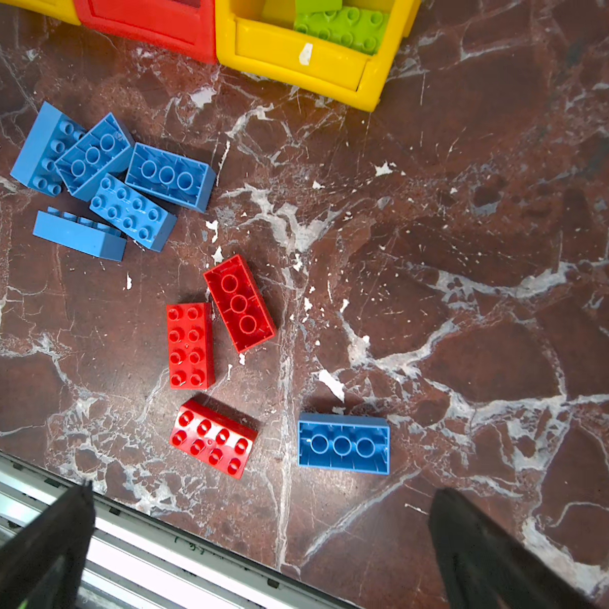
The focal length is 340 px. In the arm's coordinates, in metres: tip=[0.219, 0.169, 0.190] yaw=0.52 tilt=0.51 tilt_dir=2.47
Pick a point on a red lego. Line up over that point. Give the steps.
Red lego: at (210, 436)
Where the gripper would land: (301, 375)
Offset right in the image ≈ -0.070 m
Offset up in the image ≈ -0.043 m
Image right, in the arm's axes = (cos(yaw), sin(yaw)) = (cos(0.52), sin(0.52)) = (0.868, 0.497)
Image up, in the arm's axes = (-sin(yaw), cos(yaw)) = (-0.497, 0.868)
Move = offset right × image right + offset up × image up = -0.070 × (0.868, 0.497) + (-0.043) × (-0.497, 0.868) = (-0.039, -0.072) m
New position = tip + move = (0.219, 0.169) + (-0.039, -0.072) = (0.180, 0.097) m
Length of the move = √((-0.039)² + (-0.072)²) = 0.082 m
Already lined up (within 0.02 m)? 0.082 ≥ 0.02, so no
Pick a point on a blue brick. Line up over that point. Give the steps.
Blue brick: at (342, 442)
Where the gripper would land: (301, 375)
Offset right in the image ≈ 0.031 m
Offset up in the image ≈ -0.043 m
Image right, in the arm's axes = (cos(yaw), sin(yaw)) = (cos(0.52), sin(0.52)) = (0.868, 0.497)
Image up, in the arm's axes = (-sin(yaw), cos(yaw)) = (-0.497, 0.868)
Move = offset right × image right + offset up × image up = 0.031 × (0.868, 0.497) + (-0.043) × (-0.497, 0.868) = (0.048, -0.022) m
New position = tip + move = (0.219, 0.169) + (0.048, -0.022) = (0.267, 0.147) m
Length of the move = √(0.048² + (-0.022)²) = 0.053 m
Already lined up (within 0.02 m)? 0.053 ≥ 0.02, so no
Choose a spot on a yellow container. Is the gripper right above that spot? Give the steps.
Yellow container: at (261, 47)
Where the gripper would land: (301, 375)
Offset right in the image ≈ -0.023 m
Offset up in the image ≈ 0.218 m
Image right, in the arm's axes = (cos(yaw), sin(yaw)) = (cos(0.52), sin(0.52)) = (0.868, 0.497)
Image up, in the arm's axes = (-sin(yaw), cos(yaw)) = (-0.497, 0.868)
Move = offset right × image right + offset up × image up = -0.023 × (0.868, 0.497) + 0.218 × (-0.497, 0.868) = (-0.128, 0.178) m
New position = tip + move = (0.219, 0.169) + (-0.128, 0.178) = (0.091, 0.347) m
Length of the move = √((-0.128)² + 0.178²) = 0.219 m
Lined up (within 0.02 m)? 0.219 ≥ 0.02, so no
